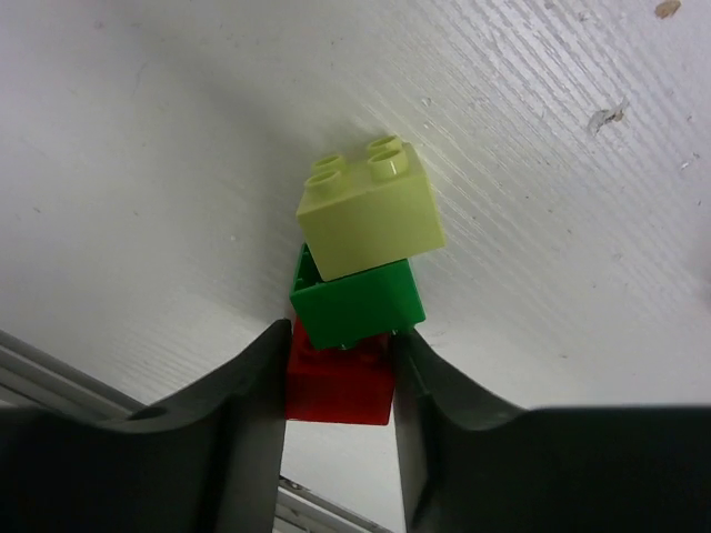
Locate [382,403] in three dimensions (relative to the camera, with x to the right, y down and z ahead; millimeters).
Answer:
(7, 37, 121)

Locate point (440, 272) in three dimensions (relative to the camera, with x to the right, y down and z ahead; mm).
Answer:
(27, 1, 143)

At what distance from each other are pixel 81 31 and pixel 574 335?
0.575 feet

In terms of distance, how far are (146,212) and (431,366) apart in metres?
0.096

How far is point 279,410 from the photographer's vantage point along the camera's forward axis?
114 millimetres

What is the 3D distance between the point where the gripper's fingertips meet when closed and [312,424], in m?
0.053

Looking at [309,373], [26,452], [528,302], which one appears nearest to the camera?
[26,452]

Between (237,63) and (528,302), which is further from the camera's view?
(528,302)

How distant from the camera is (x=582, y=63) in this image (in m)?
0.113

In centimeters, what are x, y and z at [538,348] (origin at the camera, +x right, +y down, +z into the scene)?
(6.5, 2.8, 15.8)

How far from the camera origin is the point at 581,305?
15.0 centimetres

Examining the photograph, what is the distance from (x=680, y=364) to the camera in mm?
163

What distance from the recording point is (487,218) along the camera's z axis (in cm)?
13.4

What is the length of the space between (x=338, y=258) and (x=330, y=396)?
0.140ft

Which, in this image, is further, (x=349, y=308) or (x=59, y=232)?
(x=59, y=232)

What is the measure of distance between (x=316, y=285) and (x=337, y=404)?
3.7 cm

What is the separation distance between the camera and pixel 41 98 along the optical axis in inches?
4.57

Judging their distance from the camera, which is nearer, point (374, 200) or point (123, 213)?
point (374, 200)

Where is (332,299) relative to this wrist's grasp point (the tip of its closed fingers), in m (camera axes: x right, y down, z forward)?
(-0.001, -0.012, -0.042)

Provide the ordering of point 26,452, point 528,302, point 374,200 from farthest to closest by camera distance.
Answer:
1. point 528,302
2. point 374,200
3. point 26,452

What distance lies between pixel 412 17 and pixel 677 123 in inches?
3.13

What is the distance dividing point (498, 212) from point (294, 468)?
0.137m

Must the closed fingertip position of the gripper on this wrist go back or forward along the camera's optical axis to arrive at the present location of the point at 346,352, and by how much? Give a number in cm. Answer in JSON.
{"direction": "back", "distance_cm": 2.7}

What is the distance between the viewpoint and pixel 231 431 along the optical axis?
0.236 ft

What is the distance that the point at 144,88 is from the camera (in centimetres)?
11.5

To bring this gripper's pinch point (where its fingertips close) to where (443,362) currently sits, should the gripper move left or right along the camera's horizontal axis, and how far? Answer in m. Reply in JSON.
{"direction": "right", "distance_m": 0.025}

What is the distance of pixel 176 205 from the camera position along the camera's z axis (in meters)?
0.131
